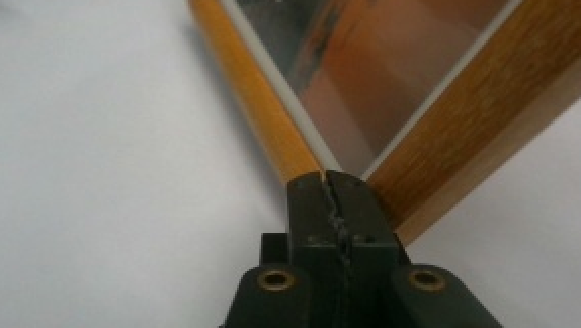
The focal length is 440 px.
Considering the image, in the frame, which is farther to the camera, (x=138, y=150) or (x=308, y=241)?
(x=138, y=150)

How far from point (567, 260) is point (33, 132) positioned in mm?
174

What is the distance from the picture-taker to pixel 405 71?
0.280ft

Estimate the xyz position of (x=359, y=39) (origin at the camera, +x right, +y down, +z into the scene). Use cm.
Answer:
(1.5, -2.6, 9.5)

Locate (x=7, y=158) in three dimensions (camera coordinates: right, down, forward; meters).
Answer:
(-0.093, -0.002, 0.143)

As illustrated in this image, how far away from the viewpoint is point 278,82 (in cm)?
14.0

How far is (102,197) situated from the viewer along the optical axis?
136mm

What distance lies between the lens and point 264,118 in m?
0.121

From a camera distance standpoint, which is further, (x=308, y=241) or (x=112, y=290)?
(x=112, y=290)

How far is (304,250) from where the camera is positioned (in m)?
0.074

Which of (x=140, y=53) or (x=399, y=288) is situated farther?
(x=140, y=53)

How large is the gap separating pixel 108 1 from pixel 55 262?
0.113 metres

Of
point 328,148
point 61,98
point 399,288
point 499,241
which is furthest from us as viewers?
point 61,98

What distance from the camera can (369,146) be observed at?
9.5 centimetres

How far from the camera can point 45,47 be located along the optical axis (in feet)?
0.555

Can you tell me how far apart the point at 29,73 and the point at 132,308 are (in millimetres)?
100

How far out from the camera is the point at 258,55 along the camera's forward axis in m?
0.147

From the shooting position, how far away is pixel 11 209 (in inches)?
5.26

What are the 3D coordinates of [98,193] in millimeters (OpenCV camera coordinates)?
(-60, 9, 137)

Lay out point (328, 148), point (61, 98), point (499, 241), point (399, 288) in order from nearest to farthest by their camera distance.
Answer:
point (399, 288)
point (328, 148)
point (499, 241)
point (61, 98)

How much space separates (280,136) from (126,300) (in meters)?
0.062

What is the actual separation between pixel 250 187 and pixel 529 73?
9.1cm
